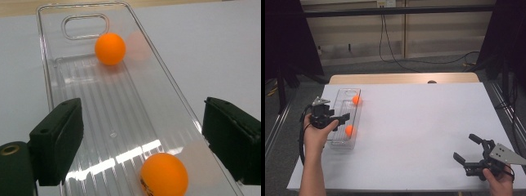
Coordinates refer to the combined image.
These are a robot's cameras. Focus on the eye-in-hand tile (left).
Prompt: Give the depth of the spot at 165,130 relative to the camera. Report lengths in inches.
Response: Maybe 8.1 in.

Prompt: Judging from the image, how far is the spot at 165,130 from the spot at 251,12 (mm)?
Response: Roughly 367 mm.

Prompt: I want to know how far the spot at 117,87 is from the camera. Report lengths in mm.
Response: Close to 226 mm.

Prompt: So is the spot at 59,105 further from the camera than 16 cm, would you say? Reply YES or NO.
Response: NO

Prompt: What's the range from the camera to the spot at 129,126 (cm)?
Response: 20.0 cm from the camera.

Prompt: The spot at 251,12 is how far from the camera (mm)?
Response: Estimated at 391 mm.

